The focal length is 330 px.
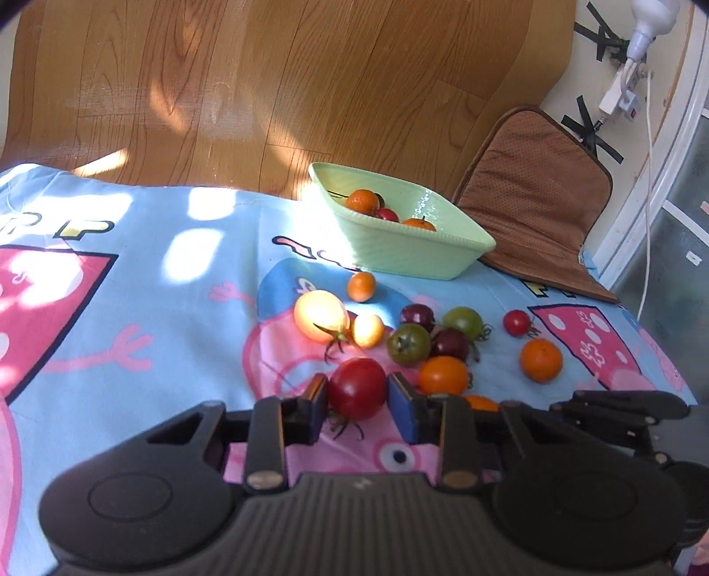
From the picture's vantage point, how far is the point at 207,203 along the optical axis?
11.63 inches

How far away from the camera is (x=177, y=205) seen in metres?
0.277

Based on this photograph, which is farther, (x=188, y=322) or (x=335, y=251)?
(x=335, y=251)

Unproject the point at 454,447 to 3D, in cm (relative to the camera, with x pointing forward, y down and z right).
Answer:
(7.4, 3.5, 2.3)

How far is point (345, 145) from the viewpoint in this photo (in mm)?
394

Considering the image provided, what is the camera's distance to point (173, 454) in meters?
0.061

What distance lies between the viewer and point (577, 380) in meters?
0.260

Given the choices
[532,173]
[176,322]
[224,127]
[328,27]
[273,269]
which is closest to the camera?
[176,322]

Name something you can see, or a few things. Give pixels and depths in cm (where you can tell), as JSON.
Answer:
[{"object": "brown seat cushion", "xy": [536, 195], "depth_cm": 48.6}, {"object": "pale green bowl", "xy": [412, 248], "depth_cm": 27.4}, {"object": "red tomato", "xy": [357, 387], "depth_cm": 14.4}, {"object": "lamp", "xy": [637, 40]}]

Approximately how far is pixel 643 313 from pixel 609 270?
0.138 m

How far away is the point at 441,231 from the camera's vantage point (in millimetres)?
382

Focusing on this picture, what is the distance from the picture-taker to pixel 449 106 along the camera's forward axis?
373 millimetres

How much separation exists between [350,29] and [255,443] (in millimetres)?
397

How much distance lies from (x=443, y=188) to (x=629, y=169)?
0.504 metres

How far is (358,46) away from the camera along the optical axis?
11.47 inches

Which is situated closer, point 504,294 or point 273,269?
point 273,269

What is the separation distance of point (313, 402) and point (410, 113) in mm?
393

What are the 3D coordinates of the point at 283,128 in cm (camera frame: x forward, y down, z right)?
(35.6, -21.6, -9.6)
